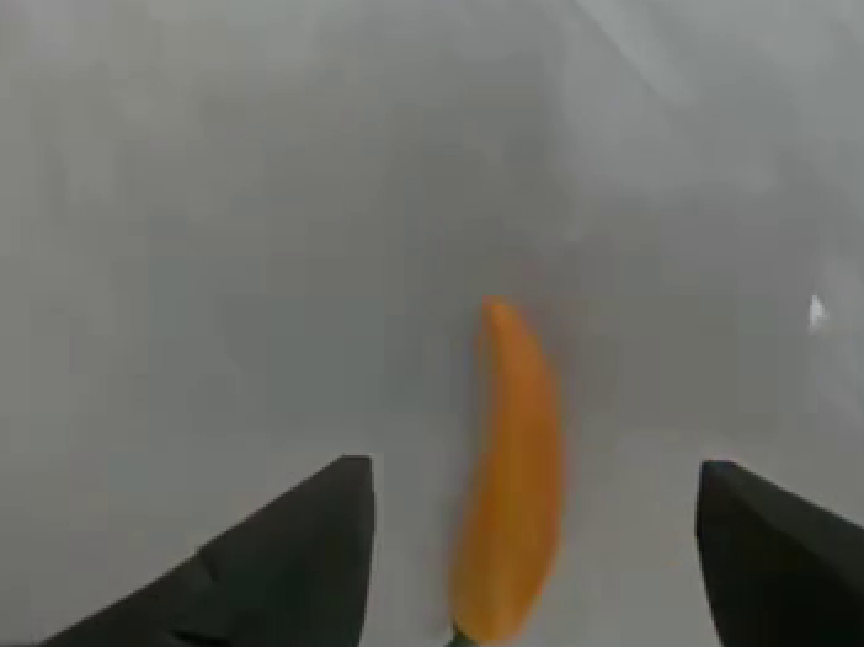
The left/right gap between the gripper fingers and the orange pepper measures 4 millimeters left.
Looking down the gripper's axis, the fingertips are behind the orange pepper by 15 millimeters.
